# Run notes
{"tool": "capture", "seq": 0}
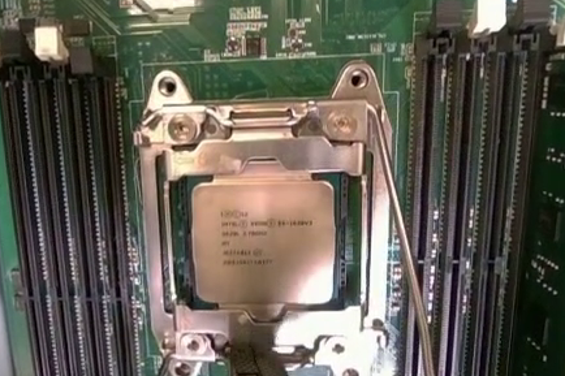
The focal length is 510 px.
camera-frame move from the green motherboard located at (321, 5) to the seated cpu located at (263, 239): 1.6cm left, 6.7cm down and 0.9cm forward
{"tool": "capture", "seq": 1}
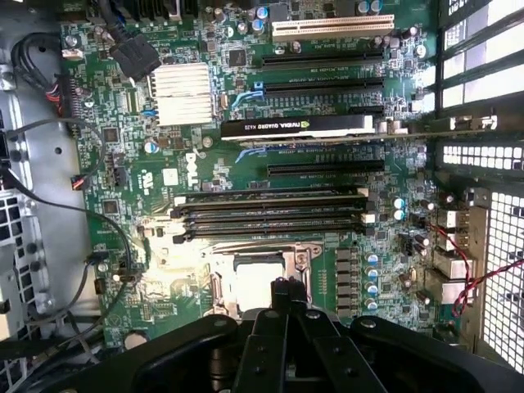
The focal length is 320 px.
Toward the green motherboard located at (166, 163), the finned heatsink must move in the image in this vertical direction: down.
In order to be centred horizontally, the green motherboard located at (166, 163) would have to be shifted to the right.
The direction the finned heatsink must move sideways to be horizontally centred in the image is right.
